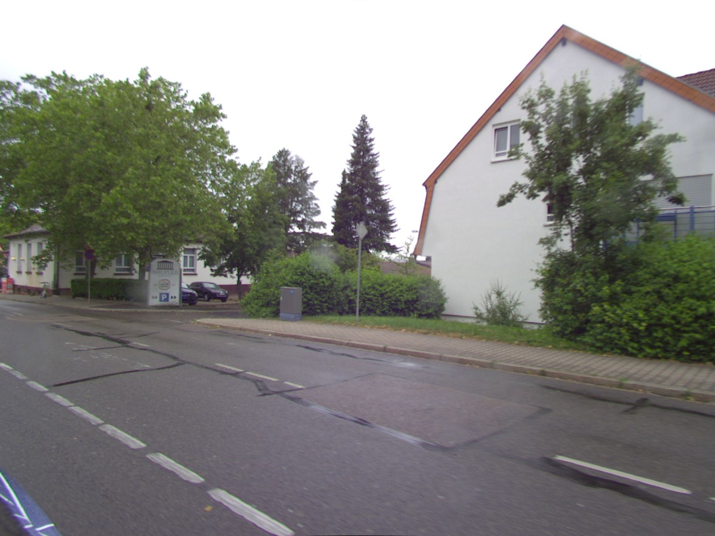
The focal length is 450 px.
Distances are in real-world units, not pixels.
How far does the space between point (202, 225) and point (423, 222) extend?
34.6ft

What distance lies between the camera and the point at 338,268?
692 inches

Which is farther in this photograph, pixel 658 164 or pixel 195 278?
pixel 195 278

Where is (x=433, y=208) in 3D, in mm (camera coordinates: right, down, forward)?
(3469, -2660, 20352)

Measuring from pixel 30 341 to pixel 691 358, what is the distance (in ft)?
44.9

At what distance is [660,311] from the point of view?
25.8ft

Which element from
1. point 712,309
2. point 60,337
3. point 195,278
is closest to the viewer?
point 712,309

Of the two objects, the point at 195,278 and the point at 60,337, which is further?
the point at 195,278

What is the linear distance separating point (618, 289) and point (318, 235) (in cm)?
4603

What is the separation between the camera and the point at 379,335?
36.7ft

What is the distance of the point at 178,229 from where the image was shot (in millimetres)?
21991

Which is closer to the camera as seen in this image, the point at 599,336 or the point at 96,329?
the point at 599,336

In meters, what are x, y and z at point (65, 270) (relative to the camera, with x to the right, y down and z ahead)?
(-20.35, 0.13, 31.28)

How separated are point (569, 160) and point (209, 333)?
33.1 feet

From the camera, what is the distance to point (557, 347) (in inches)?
354

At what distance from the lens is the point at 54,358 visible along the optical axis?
8.15 metres

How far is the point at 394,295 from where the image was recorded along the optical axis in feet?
58.7

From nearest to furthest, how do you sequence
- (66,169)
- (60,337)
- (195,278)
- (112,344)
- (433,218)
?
(112,344)
(60,337)
(433,218)
(66,169)
(195,278)

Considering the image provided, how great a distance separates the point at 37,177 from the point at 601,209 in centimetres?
2432

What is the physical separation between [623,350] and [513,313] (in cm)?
778

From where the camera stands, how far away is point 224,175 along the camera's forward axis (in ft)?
82.5

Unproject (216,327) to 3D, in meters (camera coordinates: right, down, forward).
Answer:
(-4.45, 1.84, 14.18)

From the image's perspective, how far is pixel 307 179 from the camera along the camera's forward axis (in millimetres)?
54778
